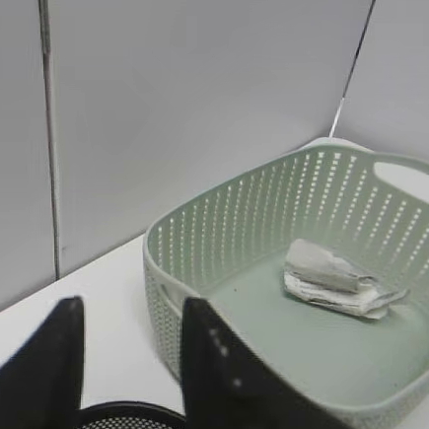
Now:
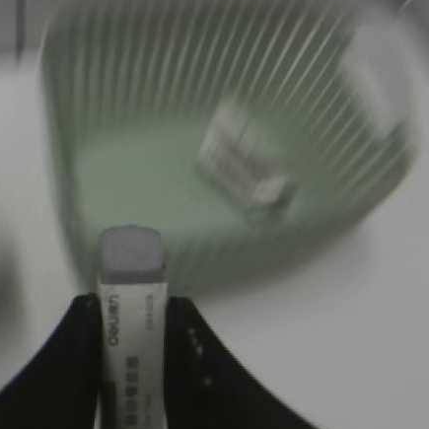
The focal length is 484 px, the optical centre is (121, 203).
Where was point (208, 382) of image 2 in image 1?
on the gripper
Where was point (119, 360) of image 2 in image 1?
moved
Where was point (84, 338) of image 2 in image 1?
on the gripper
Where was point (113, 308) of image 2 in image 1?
moved
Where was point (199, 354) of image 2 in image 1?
on the gripper
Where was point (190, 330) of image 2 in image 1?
on the gripper
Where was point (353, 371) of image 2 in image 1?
out of view
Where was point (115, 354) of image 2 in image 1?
moved
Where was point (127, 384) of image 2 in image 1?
moved
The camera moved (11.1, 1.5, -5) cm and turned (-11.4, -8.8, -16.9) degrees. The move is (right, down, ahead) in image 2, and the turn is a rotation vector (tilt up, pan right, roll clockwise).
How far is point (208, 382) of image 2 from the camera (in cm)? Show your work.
Match in image 1: it moves with the camera, so can't triangulate
Depth by eye ≈ 8.0 cm
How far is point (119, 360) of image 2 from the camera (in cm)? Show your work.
Match in image 1: it moved, so can't triangulate
Depth by eye ≈ 10.7 cm
